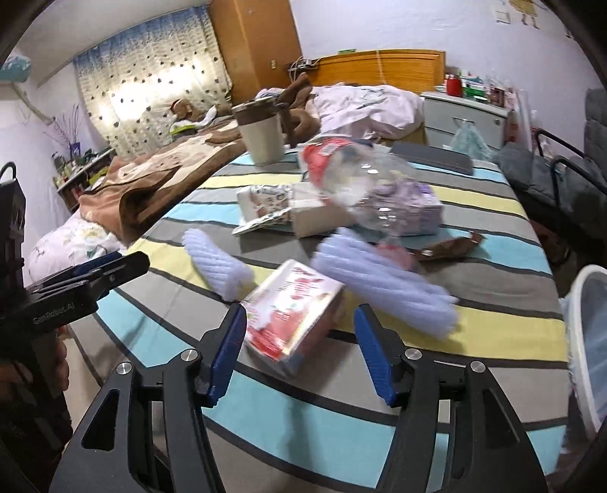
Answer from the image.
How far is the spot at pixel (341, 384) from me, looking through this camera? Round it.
13 cm
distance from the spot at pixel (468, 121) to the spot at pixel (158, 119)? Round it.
264 cm
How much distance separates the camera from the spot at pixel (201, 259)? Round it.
22 cm
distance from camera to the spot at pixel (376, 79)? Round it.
116 cm
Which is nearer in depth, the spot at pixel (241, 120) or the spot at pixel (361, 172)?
the spot at pixel (361, 172)
